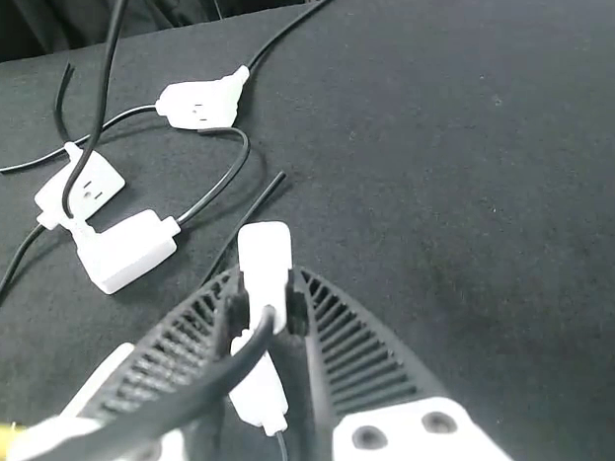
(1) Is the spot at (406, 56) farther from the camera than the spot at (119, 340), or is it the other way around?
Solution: The spot at (406, 56).
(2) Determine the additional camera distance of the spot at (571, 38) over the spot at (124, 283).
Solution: 5.4cm.
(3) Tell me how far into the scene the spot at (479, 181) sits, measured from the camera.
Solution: 26.0cm.
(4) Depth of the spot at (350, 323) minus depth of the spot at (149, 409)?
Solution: 2.8cm.
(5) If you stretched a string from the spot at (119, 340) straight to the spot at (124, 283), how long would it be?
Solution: 3.3cm.
